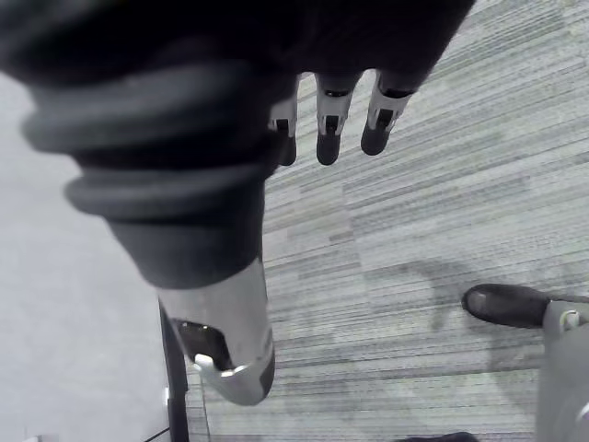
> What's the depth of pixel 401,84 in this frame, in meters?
About 0.084 meters.
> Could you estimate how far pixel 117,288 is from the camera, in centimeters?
About 68.3 centimeters.
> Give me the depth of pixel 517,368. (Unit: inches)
About 18.2 inches.
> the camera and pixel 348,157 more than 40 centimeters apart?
Yep.
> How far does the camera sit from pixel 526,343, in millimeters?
About 464 millimeters.
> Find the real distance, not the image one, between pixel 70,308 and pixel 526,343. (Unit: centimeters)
About 87.1 centimeters.
